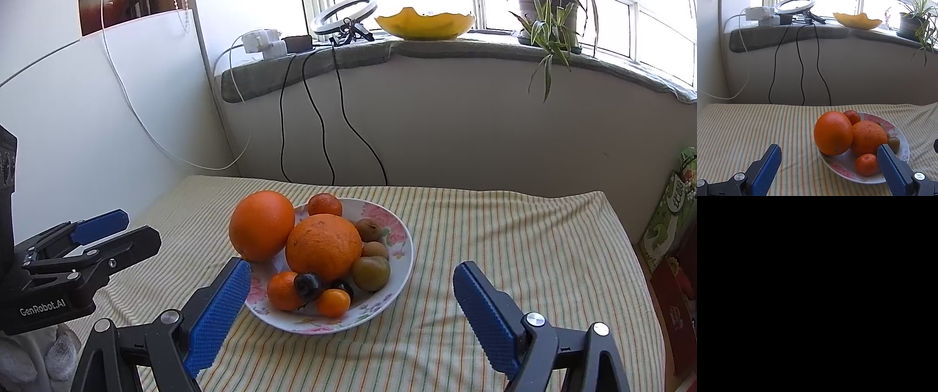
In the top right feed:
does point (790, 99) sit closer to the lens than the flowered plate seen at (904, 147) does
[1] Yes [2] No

[2] No

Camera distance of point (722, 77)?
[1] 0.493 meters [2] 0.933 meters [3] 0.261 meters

[1] 0.493 meters

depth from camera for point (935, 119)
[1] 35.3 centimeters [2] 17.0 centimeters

[1] 35.3 centimeters

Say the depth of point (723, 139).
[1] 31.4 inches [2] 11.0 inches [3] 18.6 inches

[2] 11.0 inches

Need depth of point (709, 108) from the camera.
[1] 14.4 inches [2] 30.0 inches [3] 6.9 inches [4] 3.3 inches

[1] 14.4 inches

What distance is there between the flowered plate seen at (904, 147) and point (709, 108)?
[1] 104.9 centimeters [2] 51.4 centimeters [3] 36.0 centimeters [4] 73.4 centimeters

[2] 51.4 centimeters

